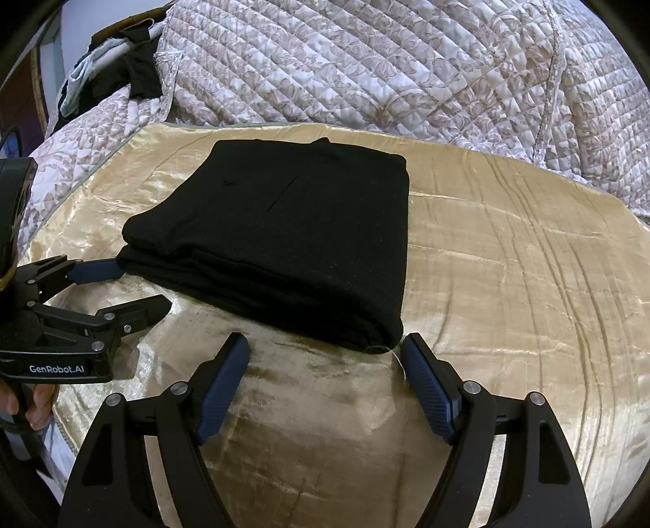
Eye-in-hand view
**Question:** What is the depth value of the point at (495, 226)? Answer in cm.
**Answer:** I'd estimate 16.9 centimeters.

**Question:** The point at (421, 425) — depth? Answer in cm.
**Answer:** That's 8.4 centimeters.

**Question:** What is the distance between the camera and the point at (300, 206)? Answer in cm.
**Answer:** I'd say 14.9 centimeters.

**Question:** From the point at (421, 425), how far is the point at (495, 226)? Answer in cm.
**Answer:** My estimate is 16.7 centimeters.

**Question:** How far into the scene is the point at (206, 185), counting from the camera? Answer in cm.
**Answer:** 18.5 centimeters, roughly.

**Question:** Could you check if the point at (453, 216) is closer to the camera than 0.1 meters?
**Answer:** No

